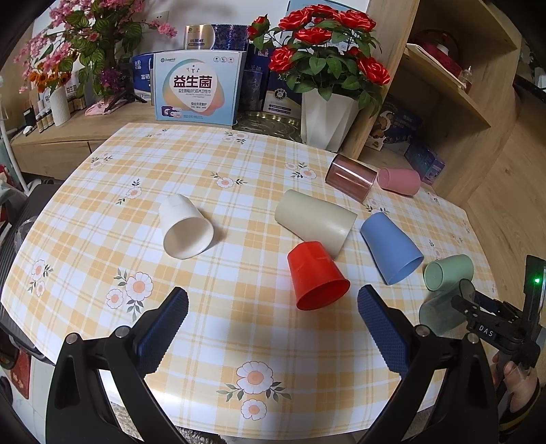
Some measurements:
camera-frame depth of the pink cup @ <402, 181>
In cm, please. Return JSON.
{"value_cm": 43.5}

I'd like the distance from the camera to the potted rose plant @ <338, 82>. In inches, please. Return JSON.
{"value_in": 13.7}

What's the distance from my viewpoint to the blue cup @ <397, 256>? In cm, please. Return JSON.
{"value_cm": 25.2}

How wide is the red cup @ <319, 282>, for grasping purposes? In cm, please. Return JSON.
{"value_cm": 5.3}

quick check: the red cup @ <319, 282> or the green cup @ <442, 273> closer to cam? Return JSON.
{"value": "red cup"}

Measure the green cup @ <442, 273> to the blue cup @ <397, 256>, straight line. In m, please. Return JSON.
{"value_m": 0.120}

